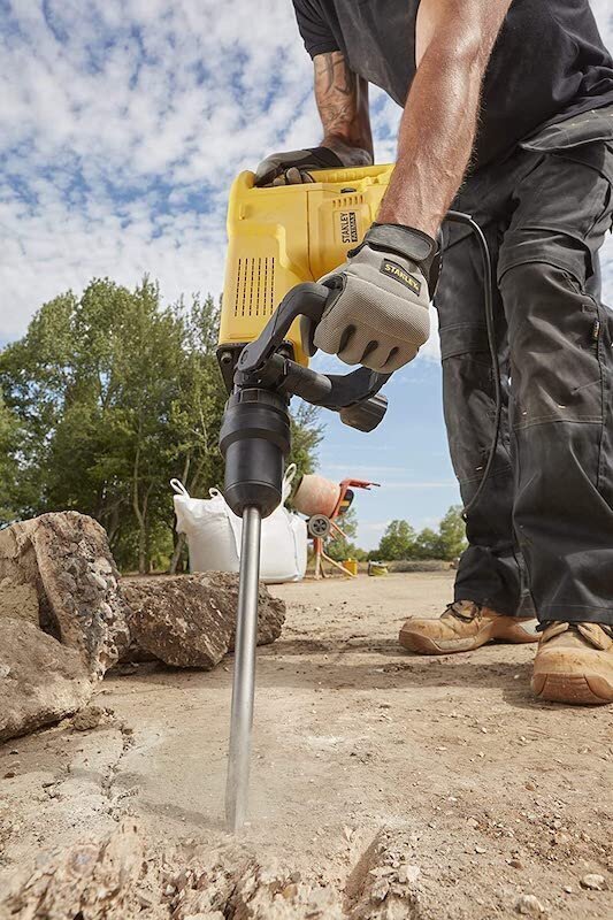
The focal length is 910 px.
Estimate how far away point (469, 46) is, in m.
1.17
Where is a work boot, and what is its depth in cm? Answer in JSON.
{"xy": [465, 629], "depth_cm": 166.1}
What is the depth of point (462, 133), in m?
1.14
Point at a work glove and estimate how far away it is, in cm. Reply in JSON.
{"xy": [377, 300], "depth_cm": 102.0}
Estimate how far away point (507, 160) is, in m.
1.58
